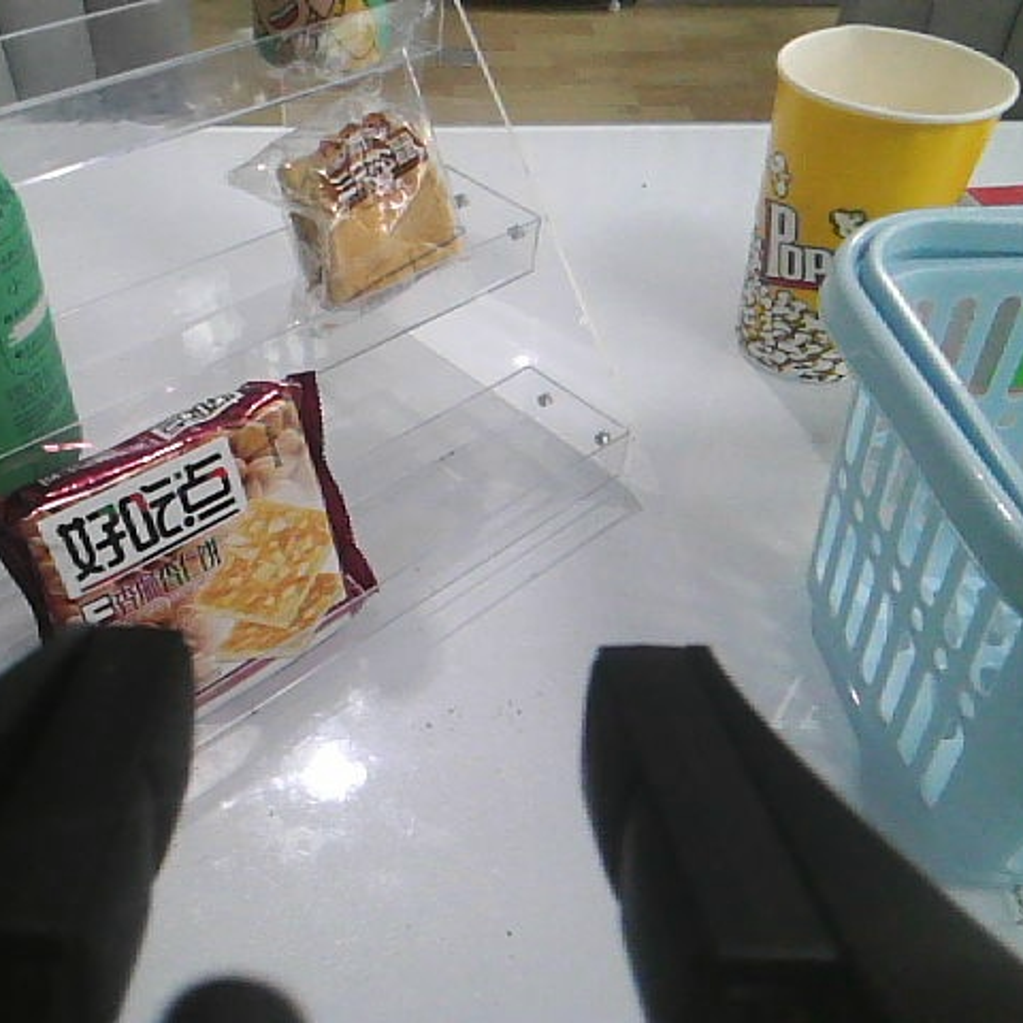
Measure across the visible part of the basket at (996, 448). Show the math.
Actual size ≈ 25.7 cm
Edges: (946, 209), (946, 872)
Size in the image = 872 − 209 = 663 px
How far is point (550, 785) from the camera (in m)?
0.44
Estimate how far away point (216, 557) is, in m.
0.43
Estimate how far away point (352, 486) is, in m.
0.57
